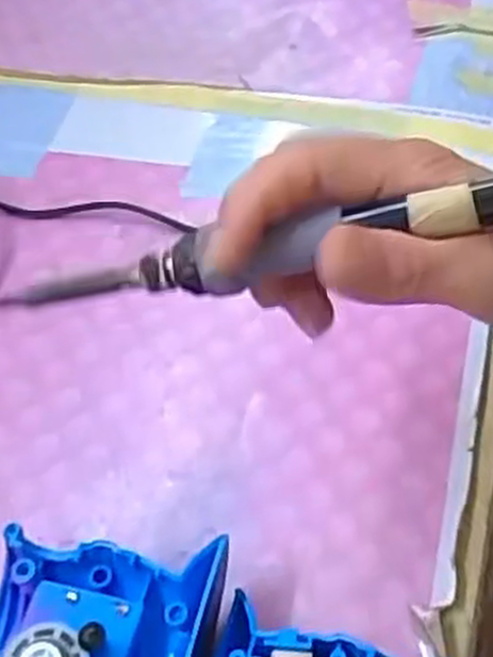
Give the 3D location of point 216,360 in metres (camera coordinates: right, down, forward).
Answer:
(-0.012, 0.012, 0.380)

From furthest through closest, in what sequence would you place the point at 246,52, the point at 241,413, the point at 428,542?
the point at 246,52
the point at 241,413
the point at 428,542

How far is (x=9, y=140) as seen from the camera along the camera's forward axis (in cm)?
48.4

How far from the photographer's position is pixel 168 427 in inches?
14.64

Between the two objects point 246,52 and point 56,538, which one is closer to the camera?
point 56,538

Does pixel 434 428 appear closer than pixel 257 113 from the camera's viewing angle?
Yes

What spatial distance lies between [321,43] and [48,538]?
30.3 cm

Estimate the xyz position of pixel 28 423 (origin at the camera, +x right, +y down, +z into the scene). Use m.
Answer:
(-0.091, 0.038, 0.389)

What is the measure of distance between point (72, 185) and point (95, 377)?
4.45 inches

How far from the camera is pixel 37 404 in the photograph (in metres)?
0.394

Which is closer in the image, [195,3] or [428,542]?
[428,542]

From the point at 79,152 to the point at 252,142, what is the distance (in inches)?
3.73

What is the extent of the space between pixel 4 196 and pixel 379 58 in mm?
216

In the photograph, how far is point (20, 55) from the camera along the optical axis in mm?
527

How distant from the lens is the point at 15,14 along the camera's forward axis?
21.54 inches

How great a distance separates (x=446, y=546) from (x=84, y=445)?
6.09 inches

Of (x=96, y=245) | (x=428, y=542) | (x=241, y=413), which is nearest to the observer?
(x=428, y=542)

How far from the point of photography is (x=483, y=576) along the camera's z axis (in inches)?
12.82

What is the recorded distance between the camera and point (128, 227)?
1.422 feet

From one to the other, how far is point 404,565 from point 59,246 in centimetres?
22.6

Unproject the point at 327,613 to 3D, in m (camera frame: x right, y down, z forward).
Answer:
(0.031, 0.101, 0.321)

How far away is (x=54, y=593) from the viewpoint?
0.318 m

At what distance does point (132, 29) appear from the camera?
0.517 metres
